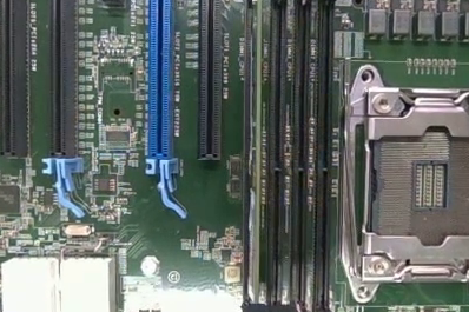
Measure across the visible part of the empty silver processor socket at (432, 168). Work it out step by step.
Real size ≈ 8.3 cm
Opposite edges: (432, 90), (434, 282)
Apparent size = sqrt((434 - 432)^2 + (282 - 90)^2) = 192 px
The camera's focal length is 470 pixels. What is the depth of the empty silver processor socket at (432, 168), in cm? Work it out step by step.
Depth = focal length * real size / apparent size = 470 * 8.3 / 192 = 20.3 cm
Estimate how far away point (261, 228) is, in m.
0.199
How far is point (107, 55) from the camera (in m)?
0.195
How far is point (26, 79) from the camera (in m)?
0.193
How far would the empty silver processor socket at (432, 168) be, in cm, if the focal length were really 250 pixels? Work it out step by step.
Depth = focal length * real size / apparent size = 250 * 8.3 / 192 = 10.8 cm
